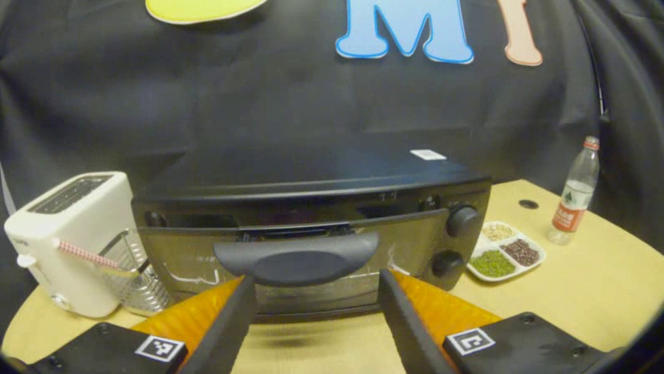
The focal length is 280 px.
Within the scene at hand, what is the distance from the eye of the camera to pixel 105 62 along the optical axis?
360mm

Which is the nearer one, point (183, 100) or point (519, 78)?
point (183, 100)

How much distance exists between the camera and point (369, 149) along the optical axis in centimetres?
34.4

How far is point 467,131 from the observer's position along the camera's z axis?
0.605 meters

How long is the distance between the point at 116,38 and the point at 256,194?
21.28 inches

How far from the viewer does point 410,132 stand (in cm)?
57.2

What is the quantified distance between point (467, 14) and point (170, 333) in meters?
0.832

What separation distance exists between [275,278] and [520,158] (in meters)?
0.825

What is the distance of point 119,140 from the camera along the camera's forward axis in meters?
0.439

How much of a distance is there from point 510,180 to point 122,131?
103.0 cm

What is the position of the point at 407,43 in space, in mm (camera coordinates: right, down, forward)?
(176, -353, 504)

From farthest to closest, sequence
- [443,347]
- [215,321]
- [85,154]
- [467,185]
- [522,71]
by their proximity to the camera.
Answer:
[522,71], [85,154], [467,185], [215,321], [443,347]

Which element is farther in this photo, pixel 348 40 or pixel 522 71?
pixel 522 71

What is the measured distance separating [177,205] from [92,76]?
0.500 metres

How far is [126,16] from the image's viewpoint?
330 millimetres

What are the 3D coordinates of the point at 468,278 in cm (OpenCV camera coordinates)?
(21.3, 16.4, 36.0)

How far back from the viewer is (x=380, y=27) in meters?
0.481

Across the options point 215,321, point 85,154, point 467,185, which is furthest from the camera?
point 85,154

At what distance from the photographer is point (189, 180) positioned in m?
0.236

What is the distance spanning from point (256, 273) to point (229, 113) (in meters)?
0.422

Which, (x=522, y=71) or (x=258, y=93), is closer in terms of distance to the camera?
(x=258, y=93)

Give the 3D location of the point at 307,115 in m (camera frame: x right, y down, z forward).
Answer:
(-0.047, -0.161, 0.516)

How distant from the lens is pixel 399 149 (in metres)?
0.336
